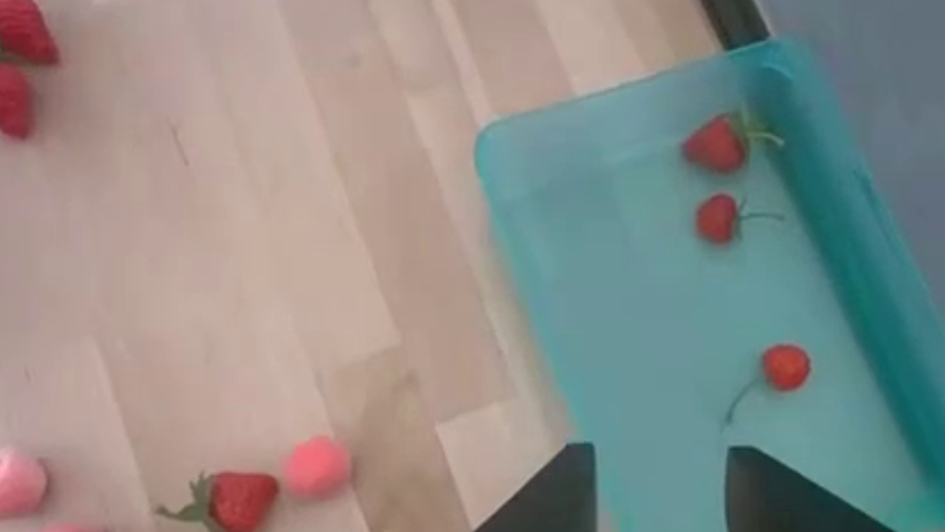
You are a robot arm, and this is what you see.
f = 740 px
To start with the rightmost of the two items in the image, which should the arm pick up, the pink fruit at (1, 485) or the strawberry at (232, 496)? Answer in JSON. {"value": "the strawberry"}
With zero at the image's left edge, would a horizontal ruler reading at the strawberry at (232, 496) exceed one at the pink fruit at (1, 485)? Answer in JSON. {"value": "yes"}
